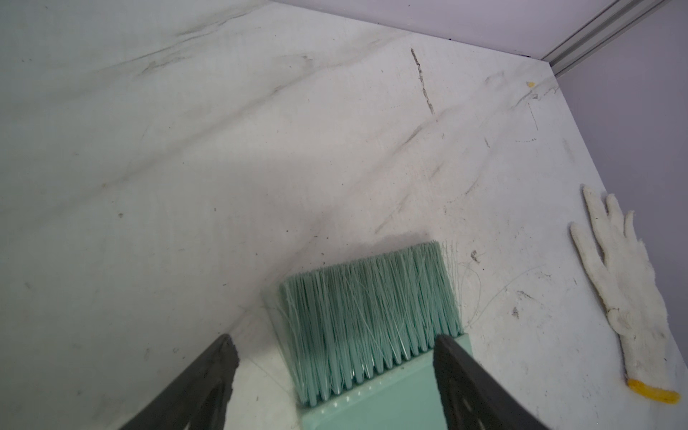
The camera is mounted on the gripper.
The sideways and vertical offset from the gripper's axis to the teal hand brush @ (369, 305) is 2.1 centimetres right and 2.6 centimetres down.
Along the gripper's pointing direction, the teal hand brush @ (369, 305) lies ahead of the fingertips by 4.7 centimetres.
